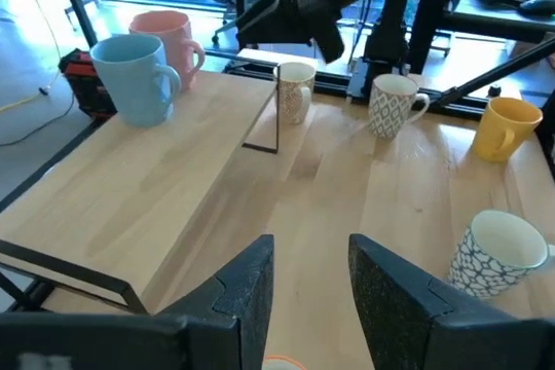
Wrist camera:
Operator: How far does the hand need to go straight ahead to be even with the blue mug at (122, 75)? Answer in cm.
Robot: 32.3 cm
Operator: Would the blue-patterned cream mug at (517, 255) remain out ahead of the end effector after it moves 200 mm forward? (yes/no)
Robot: Yes
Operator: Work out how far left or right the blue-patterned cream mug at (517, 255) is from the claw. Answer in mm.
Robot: 279 mm right
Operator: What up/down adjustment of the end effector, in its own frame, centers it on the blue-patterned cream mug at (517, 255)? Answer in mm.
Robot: 158 mm down
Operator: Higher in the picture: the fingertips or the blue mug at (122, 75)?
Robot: The blue mug at (122, 75)
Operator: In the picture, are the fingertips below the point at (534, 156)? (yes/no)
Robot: Yes
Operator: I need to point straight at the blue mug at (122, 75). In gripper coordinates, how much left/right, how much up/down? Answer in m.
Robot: 0.200 m left and 0.048 m up
